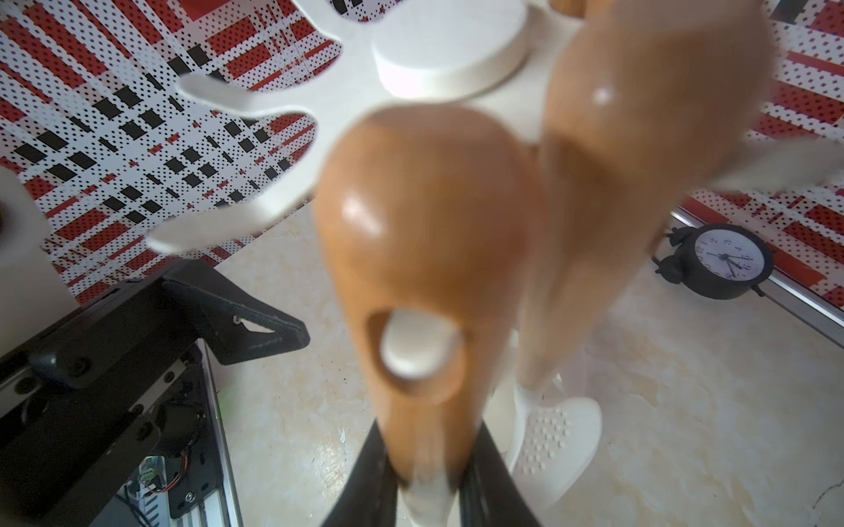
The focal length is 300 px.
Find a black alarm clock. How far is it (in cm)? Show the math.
Position in the image: (722, 258)
Opposite edges: (700, 294), (729, 224)
Apparent span = sqrt((729 - 700)^2 + (294 - 224)^2) = 76 px
Real span ≈ 9.4 cm
Depth = focal length * real span / apparent span = 300 * 9.4 / 76 = 37.1 cm
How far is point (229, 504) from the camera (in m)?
0.40
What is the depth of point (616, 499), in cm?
32.1
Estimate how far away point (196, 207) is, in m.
0.57
